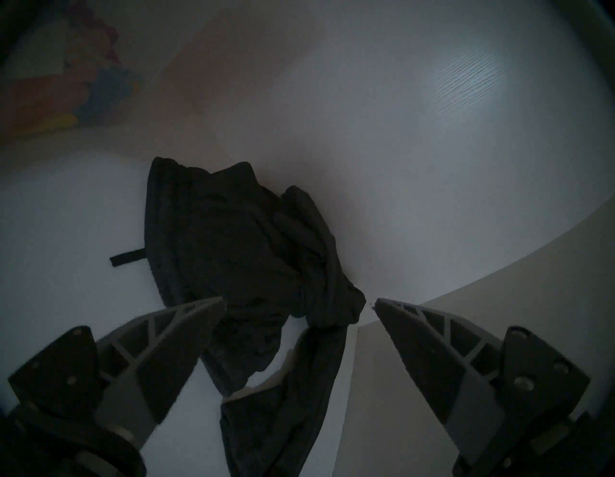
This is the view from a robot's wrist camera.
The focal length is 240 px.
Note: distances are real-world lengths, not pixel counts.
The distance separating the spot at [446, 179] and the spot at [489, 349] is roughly thirty-five centimetres.
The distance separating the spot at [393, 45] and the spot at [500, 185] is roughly twenty-seven centimetres.
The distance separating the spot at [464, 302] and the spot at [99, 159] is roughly fifty-five centimetres.
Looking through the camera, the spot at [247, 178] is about twenty-nine centimetres away.
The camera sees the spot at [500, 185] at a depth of thirty-two centimetres.
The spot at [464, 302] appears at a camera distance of thirty-six centimetres.
